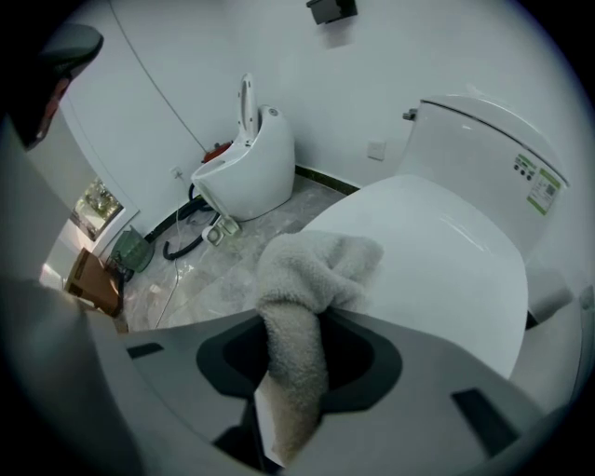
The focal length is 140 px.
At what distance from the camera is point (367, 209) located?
7.69 inches

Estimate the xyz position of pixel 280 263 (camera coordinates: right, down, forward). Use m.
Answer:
(-0.011, 0.017, 0.091)

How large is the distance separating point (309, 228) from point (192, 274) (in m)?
0.901

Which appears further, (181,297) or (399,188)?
(181,297)

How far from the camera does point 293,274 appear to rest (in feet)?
0.287

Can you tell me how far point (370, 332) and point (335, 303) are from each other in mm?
34

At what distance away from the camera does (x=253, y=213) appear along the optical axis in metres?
0.907

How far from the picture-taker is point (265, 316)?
0.252 feet

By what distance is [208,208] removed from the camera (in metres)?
1.146

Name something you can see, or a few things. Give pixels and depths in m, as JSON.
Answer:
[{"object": "cloth", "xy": [314, 265], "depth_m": 0.088}]

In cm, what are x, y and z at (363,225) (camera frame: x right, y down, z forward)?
(9.0, -1.7, 18.1)

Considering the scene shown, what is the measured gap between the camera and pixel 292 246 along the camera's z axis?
0.313ft

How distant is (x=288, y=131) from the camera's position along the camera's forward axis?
0.676 m

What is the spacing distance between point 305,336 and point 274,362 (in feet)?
0.090

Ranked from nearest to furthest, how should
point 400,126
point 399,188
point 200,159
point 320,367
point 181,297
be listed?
point 320,367
point 399,188
point 400,126
point 181,297
point 200,159

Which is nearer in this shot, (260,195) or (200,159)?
(260,195)

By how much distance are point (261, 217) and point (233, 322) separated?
91.6cm

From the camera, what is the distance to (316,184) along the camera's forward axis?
1075mm
